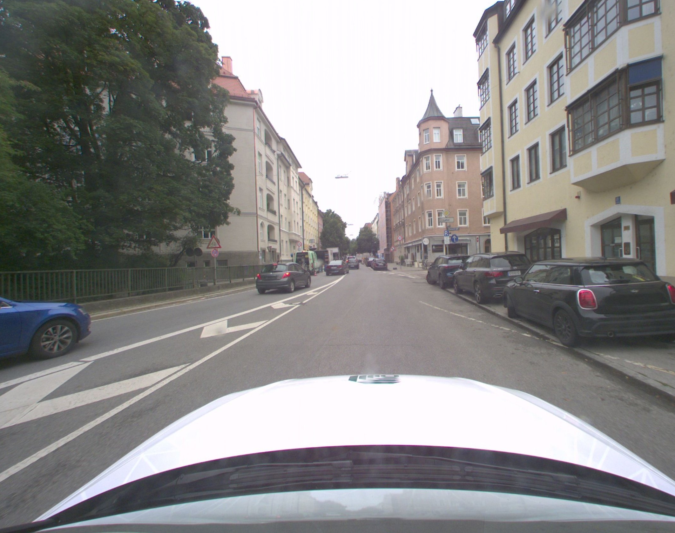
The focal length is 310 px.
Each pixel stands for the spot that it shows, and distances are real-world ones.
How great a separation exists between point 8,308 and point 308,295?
9.21 meters

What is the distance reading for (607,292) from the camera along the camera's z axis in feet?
14.4

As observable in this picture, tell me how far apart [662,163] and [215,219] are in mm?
21424

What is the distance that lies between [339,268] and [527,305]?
77.8ft

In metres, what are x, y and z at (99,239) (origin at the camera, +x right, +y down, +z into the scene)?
(-11.17, -1.31, 15.95)

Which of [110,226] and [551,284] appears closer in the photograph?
[551,284]

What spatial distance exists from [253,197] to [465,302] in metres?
28.1

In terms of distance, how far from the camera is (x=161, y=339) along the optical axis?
6.59 m

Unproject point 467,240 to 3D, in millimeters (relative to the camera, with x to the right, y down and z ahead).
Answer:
(15631, -3051, 35373)

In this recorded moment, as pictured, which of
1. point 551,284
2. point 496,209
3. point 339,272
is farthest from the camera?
point 339,272

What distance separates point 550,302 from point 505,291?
246 cm

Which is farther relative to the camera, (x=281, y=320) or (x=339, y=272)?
(x=339, y=272)

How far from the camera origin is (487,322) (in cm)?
693

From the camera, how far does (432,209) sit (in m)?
35.6

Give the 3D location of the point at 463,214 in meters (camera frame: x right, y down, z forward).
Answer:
(15.65, -6.33, 36.25)

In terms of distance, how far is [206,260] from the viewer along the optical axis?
106 ft

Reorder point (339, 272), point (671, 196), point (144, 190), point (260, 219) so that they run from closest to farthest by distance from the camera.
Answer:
point (671, 196), point (144, 190), point (339, 272), point (260, 219)

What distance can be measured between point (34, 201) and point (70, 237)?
1.69 meters

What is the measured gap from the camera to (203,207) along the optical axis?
18.2 meters

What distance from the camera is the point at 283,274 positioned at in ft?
48.0

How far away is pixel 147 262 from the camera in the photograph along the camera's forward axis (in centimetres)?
2188

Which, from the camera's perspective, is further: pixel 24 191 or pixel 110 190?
pixel 110 190

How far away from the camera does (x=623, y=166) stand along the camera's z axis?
8.77 m
